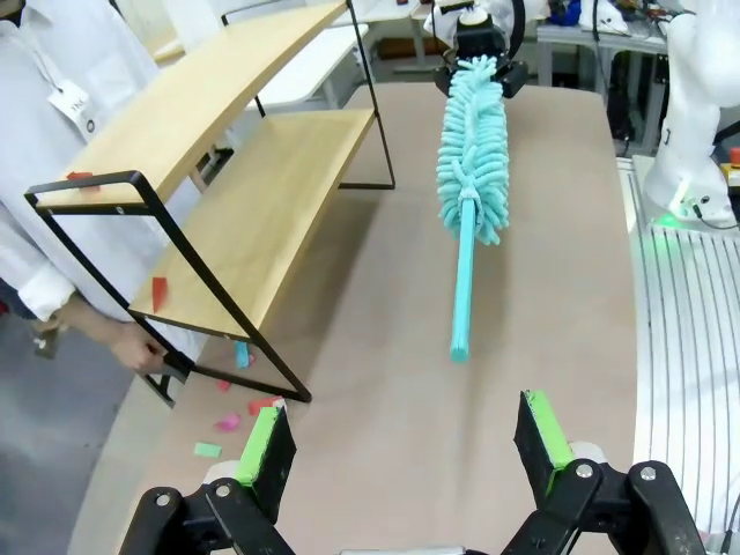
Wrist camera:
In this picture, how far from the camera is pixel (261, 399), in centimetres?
approx. 52.6 centimetres
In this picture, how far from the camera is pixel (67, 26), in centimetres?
approx. 45.0 centimetres
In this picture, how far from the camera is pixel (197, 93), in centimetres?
approx. 34.7 centimetres
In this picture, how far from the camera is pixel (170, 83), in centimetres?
approx. 39.7 centimetres
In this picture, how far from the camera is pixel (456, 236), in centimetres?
approx. 62.6 centimetres
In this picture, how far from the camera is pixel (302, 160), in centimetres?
approx. 55.2 centimetres
